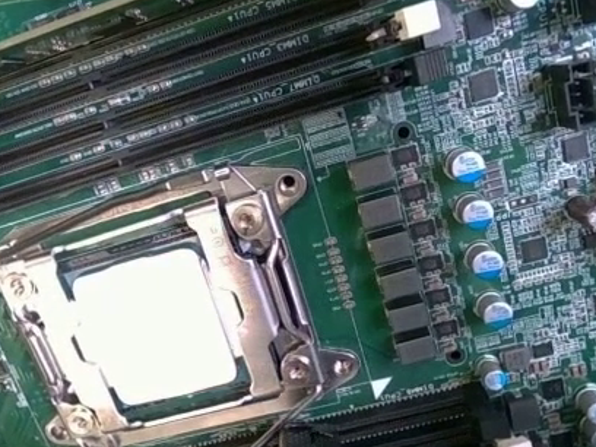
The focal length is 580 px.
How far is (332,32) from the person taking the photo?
0.145 metres

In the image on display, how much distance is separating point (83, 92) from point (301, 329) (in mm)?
87

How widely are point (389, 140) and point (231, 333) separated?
68mm

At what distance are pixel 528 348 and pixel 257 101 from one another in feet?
0.337

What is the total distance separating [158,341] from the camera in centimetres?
16.0

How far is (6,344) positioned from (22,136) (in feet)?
0.215

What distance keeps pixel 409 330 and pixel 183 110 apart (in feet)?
0.282

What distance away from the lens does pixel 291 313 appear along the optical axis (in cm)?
16.2

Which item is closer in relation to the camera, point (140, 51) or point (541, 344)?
point (140, 51)

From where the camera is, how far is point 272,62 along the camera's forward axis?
0.478 ft

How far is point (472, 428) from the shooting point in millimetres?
167

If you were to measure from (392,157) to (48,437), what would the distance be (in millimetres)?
139

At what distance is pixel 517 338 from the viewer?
0.167m

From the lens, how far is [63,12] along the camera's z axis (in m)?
0.147

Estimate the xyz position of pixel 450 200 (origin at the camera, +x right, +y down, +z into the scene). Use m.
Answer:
(0.041, -0.006, 0.157)

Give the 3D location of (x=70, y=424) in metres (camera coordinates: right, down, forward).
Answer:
(-0.070, 0.062, 0.169)

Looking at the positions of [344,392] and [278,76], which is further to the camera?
[344,392]

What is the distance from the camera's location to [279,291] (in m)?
0.160

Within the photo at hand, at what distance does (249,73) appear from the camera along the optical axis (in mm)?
147

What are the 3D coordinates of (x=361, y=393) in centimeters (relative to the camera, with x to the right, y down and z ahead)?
(1.9, 5.2, 17.2)
